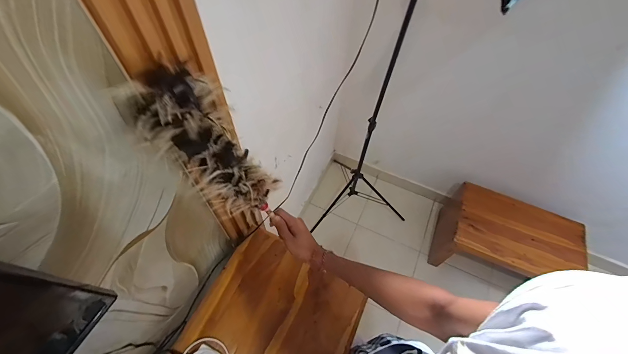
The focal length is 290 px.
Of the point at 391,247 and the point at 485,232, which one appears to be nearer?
the point at 485,232

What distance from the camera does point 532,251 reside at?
1.35 metres

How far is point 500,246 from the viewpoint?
1.36 meters

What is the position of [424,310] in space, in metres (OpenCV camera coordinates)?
(0.187, 0.225, 0.488)

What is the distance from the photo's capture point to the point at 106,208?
48.0cm

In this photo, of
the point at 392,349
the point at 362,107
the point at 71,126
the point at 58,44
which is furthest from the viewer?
the point at 362,107

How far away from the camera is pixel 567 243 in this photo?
4.479 ft

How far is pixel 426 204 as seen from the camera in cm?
187.7

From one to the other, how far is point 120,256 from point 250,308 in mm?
431

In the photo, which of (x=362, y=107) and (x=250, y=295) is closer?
(x=250, y=295)

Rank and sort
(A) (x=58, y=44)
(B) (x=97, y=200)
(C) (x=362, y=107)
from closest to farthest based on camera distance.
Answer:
(A) (x=58, y=44) → (B) (x=97, y=200) → (C) (x=362, y=107)

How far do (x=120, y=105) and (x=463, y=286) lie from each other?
69.82 inches

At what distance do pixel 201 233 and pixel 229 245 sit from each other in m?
0.21

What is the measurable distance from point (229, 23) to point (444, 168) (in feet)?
4.76

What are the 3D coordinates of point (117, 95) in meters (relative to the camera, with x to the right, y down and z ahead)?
(-0.279, -0.115, 0.409)

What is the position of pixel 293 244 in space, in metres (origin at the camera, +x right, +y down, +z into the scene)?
(-0.043, 0.139, 0.596)

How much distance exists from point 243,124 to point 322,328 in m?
0.73

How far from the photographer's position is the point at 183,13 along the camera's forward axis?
449 mm

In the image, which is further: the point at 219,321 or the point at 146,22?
the point at 219,321

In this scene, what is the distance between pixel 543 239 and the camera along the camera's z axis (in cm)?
138.1

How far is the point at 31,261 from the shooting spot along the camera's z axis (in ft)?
1.29

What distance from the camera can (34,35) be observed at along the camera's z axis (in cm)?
30.6

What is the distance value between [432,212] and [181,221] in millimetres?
1599
